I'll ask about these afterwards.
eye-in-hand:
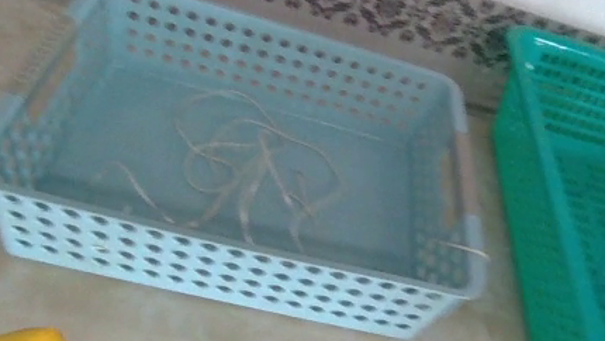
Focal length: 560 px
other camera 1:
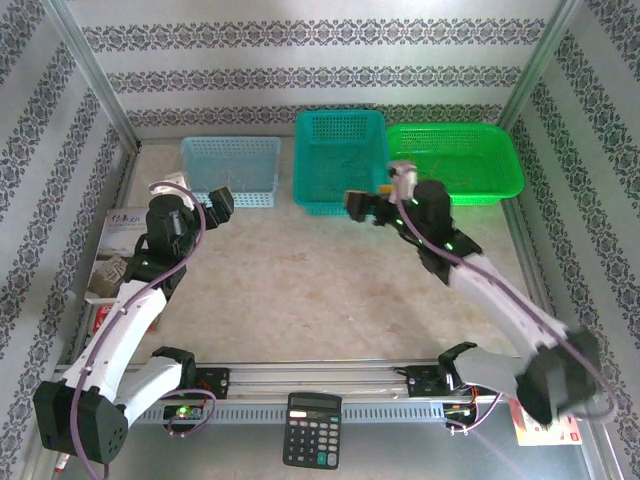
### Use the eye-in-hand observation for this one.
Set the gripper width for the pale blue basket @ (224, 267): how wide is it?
29.1 centimeters

